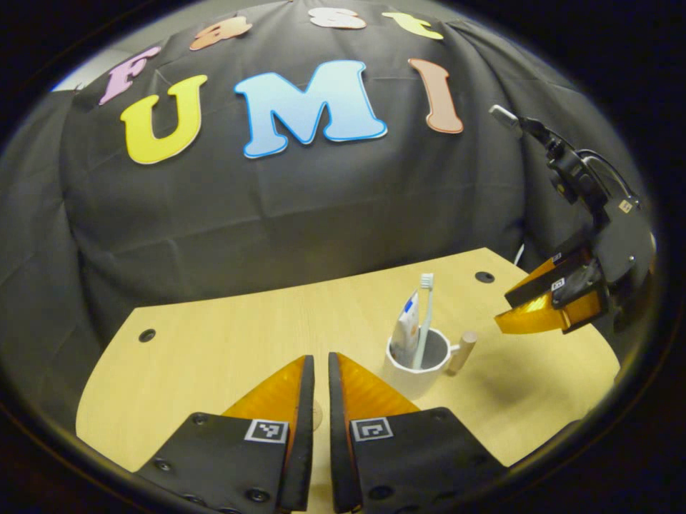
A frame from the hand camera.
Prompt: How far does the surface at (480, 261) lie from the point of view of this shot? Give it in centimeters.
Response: Around 61.7 cm.

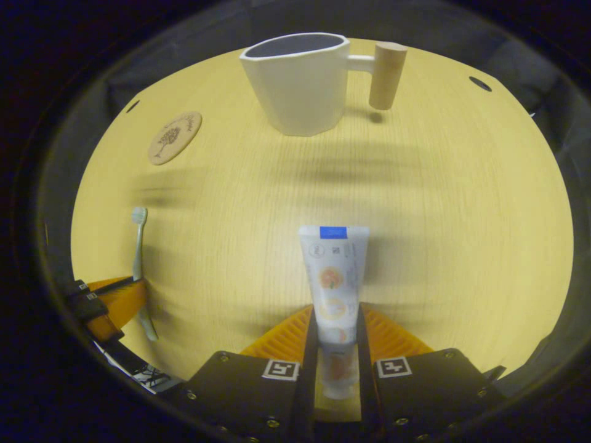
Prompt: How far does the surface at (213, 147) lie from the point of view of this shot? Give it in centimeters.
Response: Around 17.1 cm.

